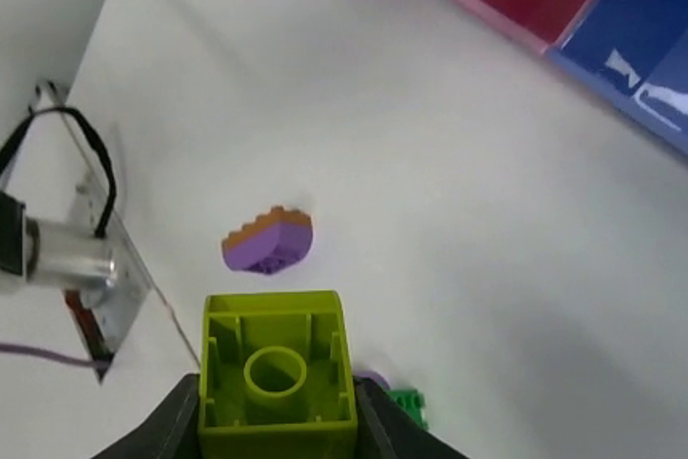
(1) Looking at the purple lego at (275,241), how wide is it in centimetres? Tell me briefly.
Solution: Roughly 3.9cm.
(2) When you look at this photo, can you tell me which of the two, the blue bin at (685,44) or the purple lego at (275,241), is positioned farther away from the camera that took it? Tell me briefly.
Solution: The purple lego, by depth.
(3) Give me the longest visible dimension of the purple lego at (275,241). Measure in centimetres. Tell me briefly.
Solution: Roughly 6.6cm at its longest.
